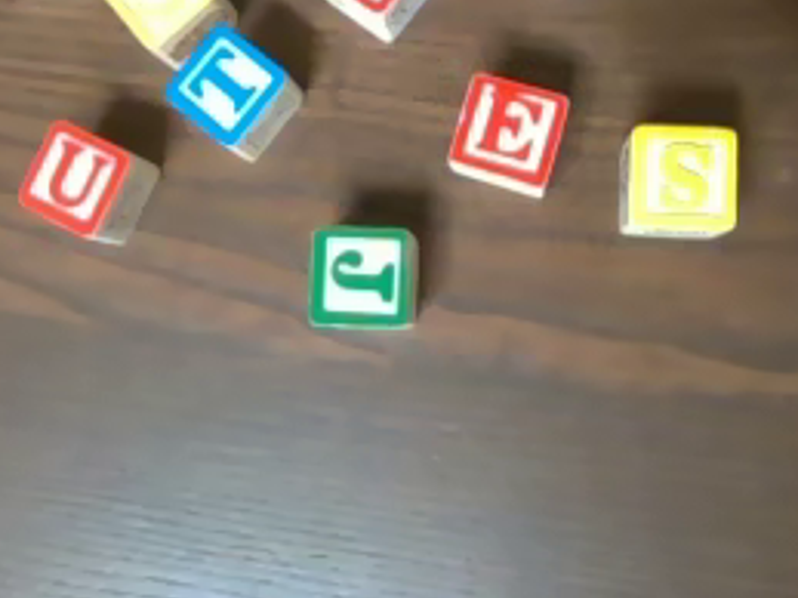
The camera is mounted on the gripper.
A gripper closing on the red-faced cube at (x=513, y=112) needs an opening of about 2.9 cm.
A gripper closing on the yellow cube at (x=679, y=158) needs an opening of about 3.2 cm.
A gripper closing on the green-faced cube at (x=362, y=254) needs an opening of about 3.2 cm.
